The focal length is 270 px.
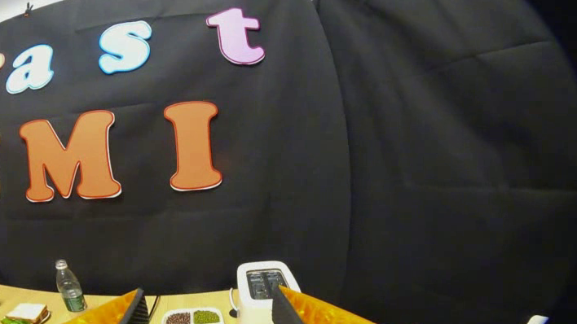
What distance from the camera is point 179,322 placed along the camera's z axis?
480 mm

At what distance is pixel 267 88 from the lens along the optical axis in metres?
0.818

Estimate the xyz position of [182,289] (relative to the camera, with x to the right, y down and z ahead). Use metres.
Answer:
(-0.317, 0.478, 0.703)

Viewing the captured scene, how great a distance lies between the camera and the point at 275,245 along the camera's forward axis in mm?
819

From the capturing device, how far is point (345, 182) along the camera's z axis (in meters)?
0.884

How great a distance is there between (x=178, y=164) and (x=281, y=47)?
22.84 inches

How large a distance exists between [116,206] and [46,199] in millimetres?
258

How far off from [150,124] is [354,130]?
2.165 ft

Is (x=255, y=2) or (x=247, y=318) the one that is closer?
(x=247, y=318)

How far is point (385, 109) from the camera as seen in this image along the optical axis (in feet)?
2.589

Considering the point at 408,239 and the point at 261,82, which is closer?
the point at 408,239

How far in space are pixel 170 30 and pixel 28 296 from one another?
1.162 metres

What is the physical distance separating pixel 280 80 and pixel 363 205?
0.537m

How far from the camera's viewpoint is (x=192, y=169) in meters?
0.726

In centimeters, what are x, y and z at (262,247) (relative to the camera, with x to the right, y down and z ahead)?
(-7.2, 31.7, 80.7)

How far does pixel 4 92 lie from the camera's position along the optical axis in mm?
451

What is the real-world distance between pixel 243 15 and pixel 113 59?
0.489m

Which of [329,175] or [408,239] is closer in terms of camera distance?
[408,239]

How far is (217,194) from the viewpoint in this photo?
0.752 m

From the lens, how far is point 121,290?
624 mm

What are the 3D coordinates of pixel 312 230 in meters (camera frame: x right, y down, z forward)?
(0.091, 0.257, 0.851)
